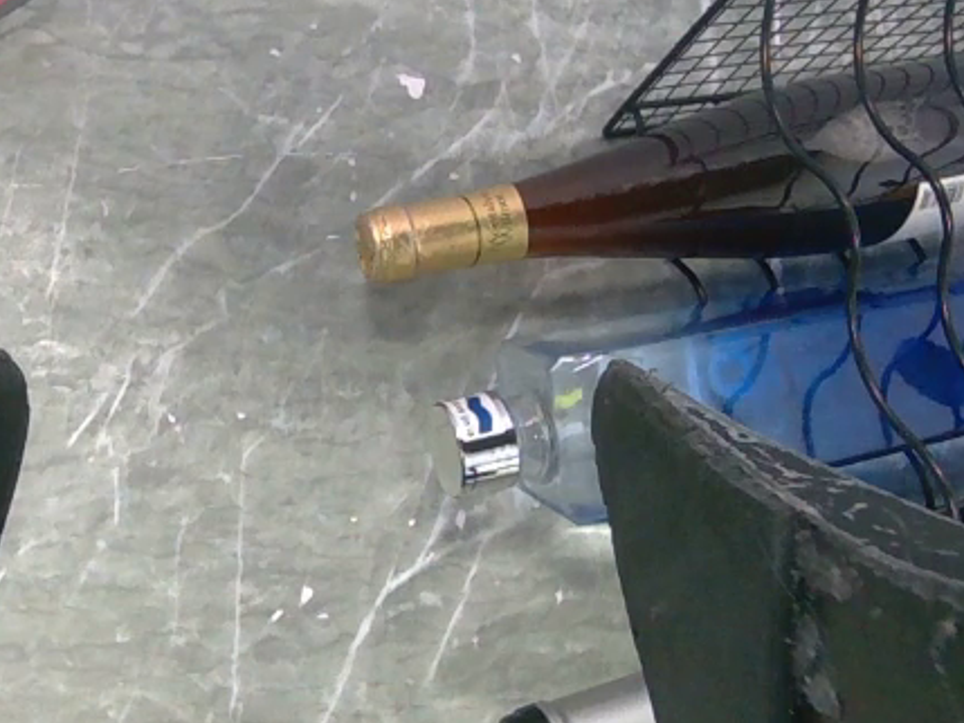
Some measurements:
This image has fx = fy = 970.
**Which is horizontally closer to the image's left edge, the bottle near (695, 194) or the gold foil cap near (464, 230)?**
The gold foil cap

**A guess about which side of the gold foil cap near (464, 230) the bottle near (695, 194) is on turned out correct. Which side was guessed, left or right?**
Right

